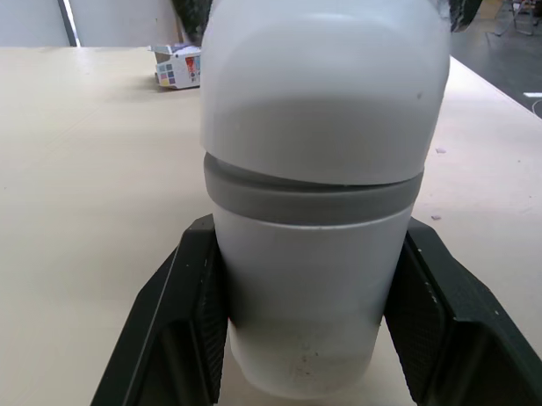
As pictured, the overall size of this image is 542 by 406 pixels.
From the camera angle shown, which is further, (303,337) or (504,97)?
(504,97)

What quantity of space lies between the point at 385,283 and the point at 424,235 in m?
0.013

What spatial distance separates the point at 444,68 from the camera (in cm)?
5.9

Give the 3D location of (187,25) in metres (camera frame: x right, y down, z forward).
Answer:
(-0.018, -0.038, 0.071)

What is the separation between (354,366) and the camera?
82 mm

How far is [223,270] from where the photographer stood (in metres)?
0.073

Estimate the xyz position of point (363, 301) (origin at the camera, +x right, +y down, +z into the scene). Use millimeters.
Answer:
(19, 20, 70)

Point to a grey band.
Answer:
(314, 201)

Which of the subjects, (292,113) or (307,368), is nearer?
(292,113)

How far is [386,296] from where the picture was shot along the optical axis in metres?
0.077

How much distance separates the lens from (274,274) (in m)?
0.066

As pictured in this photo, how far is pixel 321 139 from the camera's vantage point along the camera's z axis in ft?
0.181

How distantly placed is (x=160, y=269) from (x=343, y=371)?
4.9 centimetres

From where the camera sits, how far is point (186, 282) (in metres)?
0.063

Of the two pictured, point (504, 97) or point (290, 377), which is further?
point (504, 97)

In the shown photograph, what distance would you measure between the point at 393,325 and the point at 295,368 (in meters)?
0.025

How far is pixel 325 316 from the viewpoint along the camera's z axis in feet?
0.230
